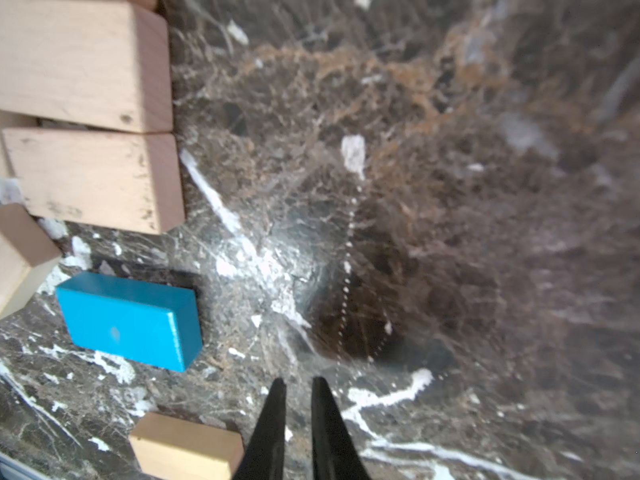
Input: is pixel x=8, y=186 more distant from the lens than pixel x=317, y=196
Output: yes
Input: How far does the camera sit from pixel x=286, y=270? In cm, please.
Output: 9.9
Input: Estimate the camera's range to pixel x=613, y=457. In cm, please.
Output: 10.1
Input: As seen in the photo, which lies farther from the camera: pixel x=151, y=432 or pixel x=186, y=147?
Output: pixel x=151, y=432
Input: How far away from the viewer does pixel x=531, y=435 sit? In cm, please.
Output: 10.4
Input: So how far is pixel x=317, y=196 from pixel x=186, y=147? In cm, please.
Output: 4.8
